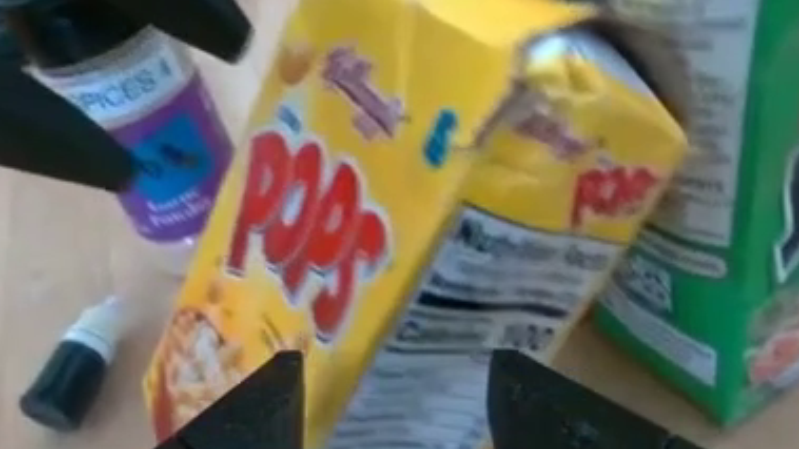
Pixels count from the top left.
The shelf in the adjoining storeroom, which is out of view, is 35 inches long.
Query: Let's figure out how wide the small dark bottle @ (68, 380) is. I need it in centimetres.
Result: 1.9 cm
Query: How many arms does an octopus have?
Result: An octopus has eight arms.
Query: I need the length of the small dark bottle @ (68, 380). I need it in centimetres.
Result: 5.0 cm
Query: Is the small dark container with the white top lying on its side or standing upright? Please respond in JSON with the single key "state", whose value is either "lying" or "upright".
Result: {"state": "lying"}
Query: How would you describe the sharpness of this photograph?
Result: Blurry, with soft detail
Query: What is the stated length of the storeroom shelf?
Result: The storeroom shelf is stated to be 35 inches long.
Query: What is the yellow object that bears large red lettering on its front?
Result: A box of Pops cereal
